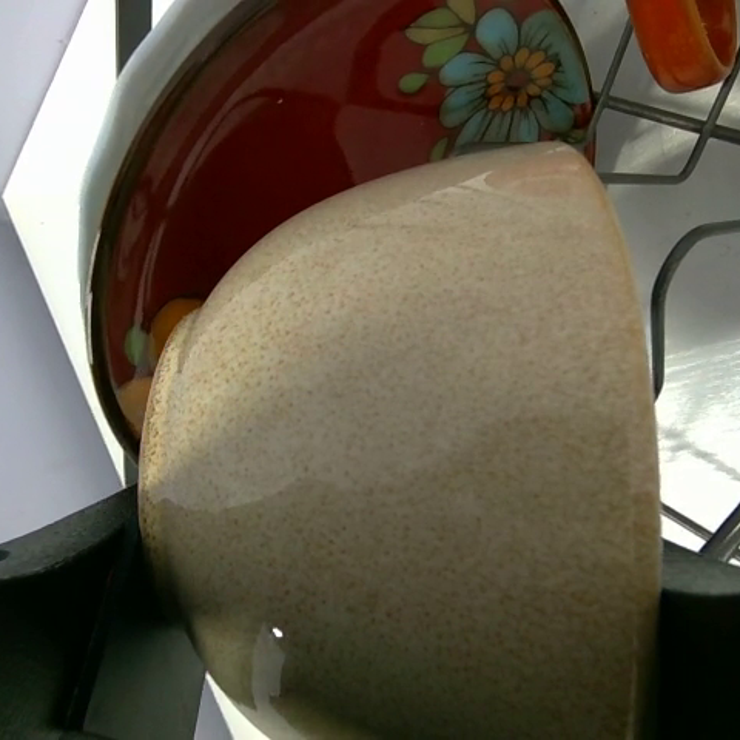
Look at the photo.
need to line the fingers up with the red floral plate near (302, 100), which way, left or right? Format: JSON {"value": "left"}
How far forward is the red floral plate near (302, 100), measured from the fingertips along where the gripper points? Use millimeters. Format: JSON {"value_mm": 44}
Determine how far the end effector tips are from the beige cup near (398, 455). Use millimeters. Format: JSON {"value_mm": 78}
